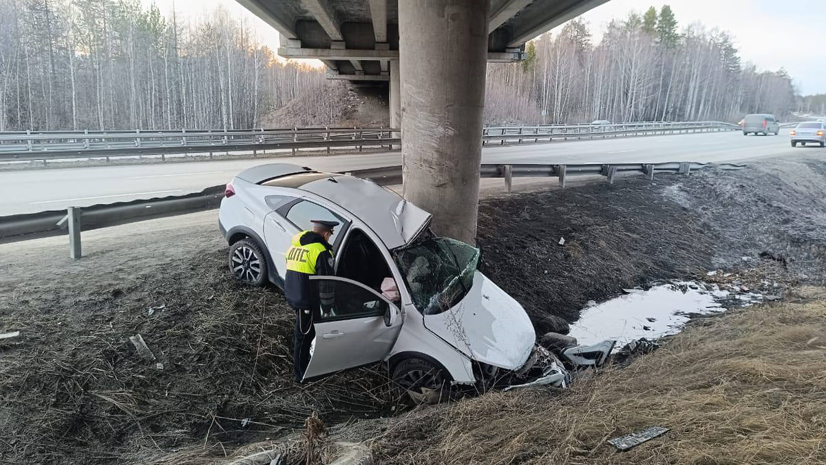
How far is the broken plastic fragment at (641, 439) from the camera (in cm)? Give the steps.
Edge pixels: (613, 446), (668, 428)
Actual size ≈ 35.7 cm
Size in the image = √((668 − 613)² + (446 − 428)²) = 58 px
Focal length ≈ 470 px
Depth = focal length × actual size / size in the image = 470 × 35.7 / 58 = 289.3 cm
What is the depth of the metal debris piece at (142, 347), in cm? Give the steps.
Edge pixels: (135, 334), (153, 361)
Actual size ≈ 33.8 cm
Size in the image = √((153 − 135)² + (361 − 334)²) = 32 px
Depth = focal length × actual size / size in the image = 470 × 33.8 / 32 = 496.4 cm
